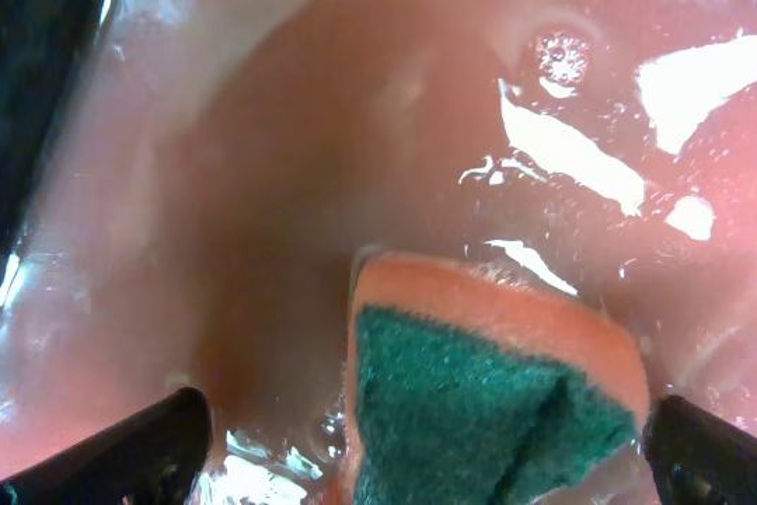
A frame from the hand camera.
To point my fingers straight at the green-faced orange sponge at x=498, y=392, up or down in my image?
Up

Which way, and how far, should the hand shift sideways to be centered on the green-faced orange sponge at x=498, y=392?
Right: 0.5 inches

